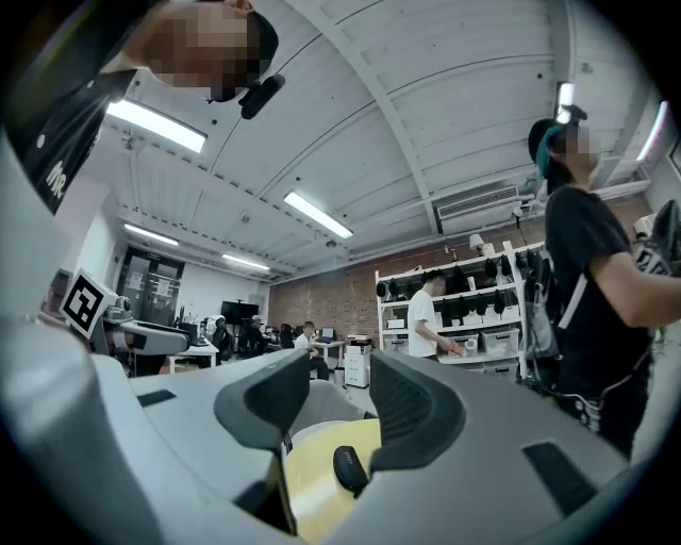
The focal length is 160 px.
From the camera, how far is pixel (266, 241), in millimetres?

3564 mm

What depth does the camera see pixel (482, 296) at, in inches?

67.2 in

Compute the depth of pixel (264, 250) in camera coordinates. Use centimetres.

404.2 cm

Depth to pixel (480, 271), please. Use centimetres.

212.4 cm

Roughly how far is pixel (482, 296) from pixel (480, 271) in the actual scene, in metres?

0.661 m

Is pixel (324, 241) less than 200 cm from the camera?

no

